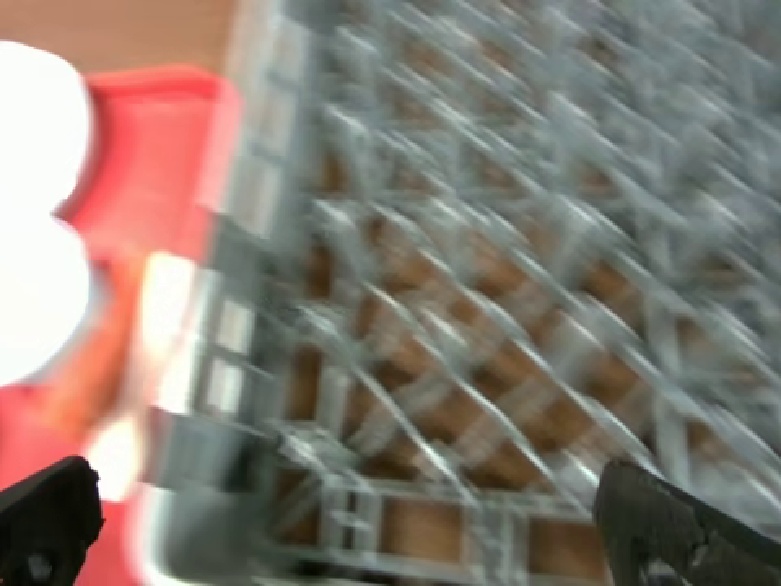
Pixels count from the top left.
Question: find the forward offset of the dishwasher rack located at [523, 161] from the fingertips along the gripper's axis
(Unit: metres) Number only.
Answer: 0.253

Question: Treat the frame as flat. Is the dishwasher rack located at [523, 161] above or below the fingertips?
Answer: above

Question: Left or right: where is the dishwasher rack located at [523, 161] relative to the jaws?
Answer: right

